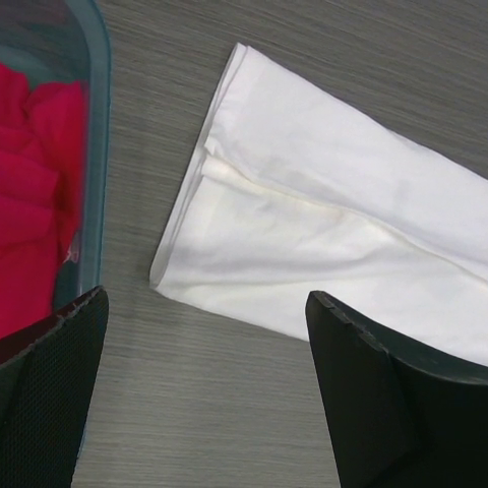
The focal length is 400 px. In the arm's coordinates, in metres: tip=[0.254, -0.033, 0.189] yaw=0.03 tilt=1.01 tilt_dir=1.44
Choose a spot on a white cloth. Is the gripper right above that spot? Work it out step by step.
White cloth: at (303, 197)
Spot straight below the gripper: (158, 293)
Error right in the picture ≈ 0.129 m
Error up in the picture ≈ 0.084 m
Picture right, in the arm's axes = (cos(yaw), sin(yaw)) = (cos(0.03), sin(0.03)) = (1.000, 0.030)
Picture up, in the arm's axes = (-sin(yaw), cos(yaw)) = (-0.030, 1.000)
Move = error right · picture right + error up · picture up = 0.129 · (1.000, 0.030) + 0.084 · (-0.030, 1.000) = (0.126, 0.088) m
New position = tip + move = (0.254, -0.033) + (0.126, 0.088) = (0.380, 0.055) m
Length of the move = √(0.126² + 0.088²) = 0.154 m
Lined up (within 0.02 m)? 0.154 ≥ 0.02, so no
